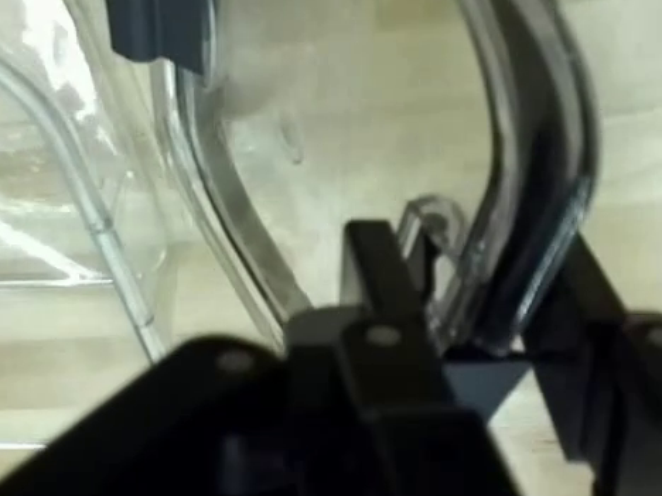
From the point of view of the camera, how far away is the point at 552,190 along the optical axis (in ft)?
0.490

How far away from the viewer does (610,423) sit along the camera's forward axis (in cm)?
13.5

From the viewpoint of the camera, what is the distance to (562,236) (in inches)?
6.04

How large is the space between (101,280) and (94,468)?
0.901 feet

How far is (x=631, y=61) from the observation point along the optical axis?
0.273 meters

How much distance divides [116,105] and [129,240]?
0.211 ft

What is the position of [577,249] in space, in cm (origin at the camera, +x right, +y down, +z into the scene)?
(3.7, 0.0, 15.8)

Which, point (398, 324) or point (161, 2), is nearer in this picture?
point (398, 324)

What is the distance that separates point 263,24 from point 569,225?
0.465ft

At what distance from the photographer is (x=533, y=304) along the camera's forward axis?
0.160m

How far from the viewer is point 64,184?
0.329 meters

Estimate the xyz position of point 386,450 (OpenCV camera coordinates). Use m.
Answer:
(0.005, 0.019, 0.099)

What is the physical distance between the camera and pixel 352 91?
0.948 feet

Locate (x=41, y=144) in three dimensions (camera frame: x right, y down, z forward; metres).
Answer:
(-0.089, -0.032, 0.314)

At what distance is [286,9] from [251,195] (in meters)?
0.075

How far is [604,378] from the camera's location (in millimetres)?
137

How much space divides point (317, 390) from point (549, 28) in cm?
5.8

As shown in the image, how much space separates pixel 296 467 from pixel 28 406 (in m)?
0.354

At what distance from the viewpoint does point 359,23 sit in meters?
0.270
